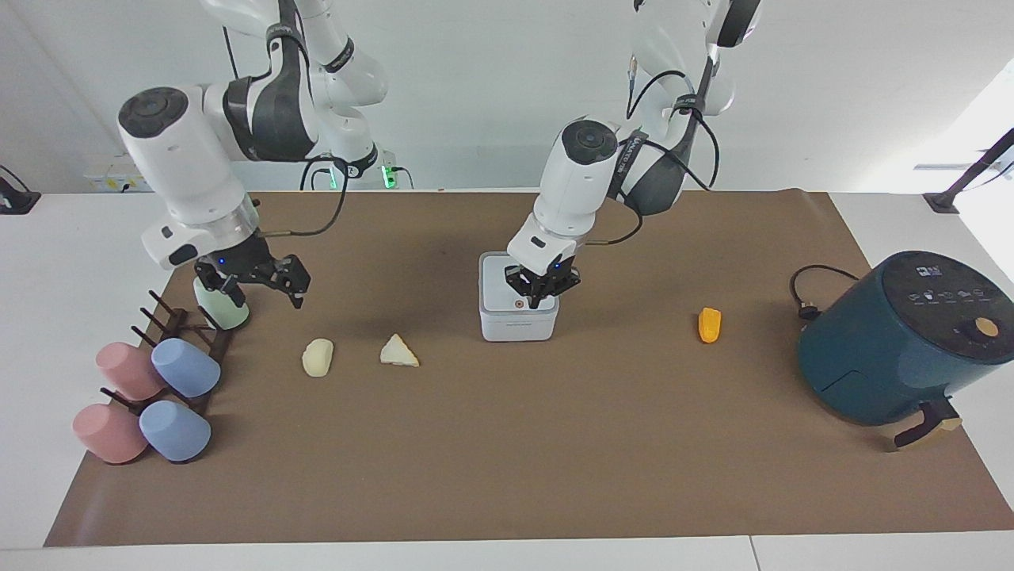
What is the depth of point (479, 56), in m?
1.61
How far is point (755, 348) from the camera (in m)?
0.99
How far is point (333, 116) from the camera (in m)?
1.17
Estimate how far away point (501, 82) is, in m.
1.69
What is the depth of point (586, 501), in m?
0.82
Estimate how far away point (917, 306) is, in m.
0.75
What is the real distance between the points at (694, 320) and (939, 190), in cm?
83.8
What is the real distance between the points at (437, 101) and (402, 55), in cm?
19.8
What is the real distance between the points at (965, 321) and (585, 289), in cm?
62.1
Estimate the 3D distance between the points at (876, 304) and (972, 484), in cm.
39.4
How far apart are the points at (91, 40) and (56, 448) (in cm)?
132.7
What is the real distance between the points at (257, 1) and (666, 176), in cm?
58.2
